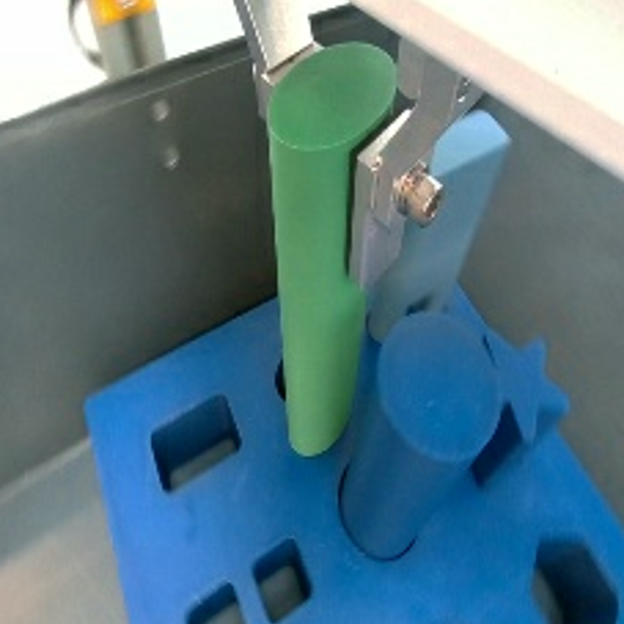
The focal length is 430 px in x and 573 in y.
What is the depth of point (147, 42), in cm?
25.3
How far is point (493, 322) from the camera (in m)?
0.319
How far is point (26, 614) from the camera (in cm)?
23.1
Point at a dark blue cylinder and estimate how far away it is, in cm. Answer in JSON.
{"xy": [435, 405], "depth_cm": 13.4}
